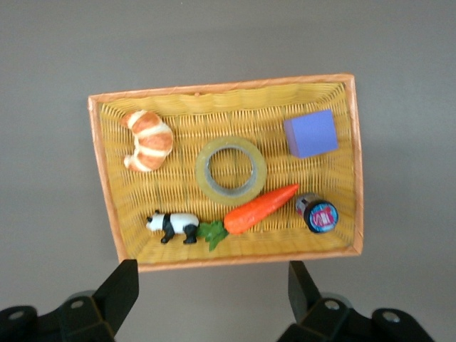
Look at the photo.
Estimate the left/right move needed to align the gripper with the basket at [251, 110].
I need to move sideways to line up with the basket at [251, 110], and the move is 4.5 cm right.
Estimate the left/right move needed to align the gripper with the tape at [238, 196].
I need to move sideways to line up with the tape at [238, 196], and the move is 2.3 cm right.
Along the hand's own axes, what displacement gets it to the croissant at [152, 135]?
Using the gripper's own axes, the move from the fingertips to the croissant at [152, 135] is 10.9 cm left, 9.9 cm up and 26.7 cm forward.
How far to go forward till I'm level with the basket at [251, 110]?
The along-axis distance from the fingertips to the basket at [251, 110] works out to 31.3 cm.
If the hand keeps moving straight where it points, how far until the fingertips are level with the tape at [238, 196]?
Looking down the gripper's axis, the fingertips are behind the tape at [238, 196] by 28.5 cm.
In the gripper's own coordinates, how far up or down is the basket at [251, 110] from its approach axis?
The TCP, moving up or down in the gripper's own frame to center on the basket at [251, 110], needs to go 14.3 cm up.
